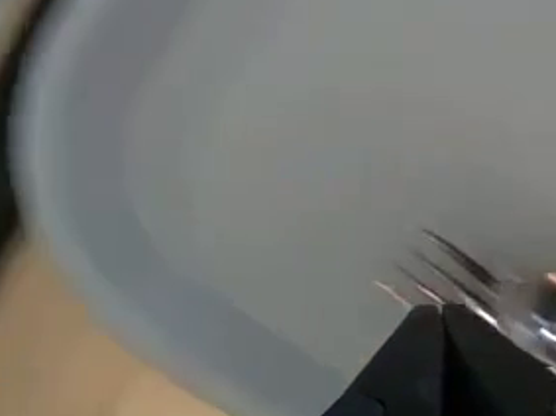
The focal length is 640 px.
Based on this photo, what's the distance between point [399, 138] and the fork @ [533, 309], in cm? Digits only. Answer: 6.5
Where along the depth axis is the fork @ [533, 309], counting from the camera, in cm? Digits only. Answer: 18.0
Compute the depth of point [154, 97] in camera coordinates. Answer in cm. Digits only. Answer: 19.7
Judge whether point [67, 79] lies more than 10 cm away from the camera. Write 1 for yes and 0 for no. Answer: 1
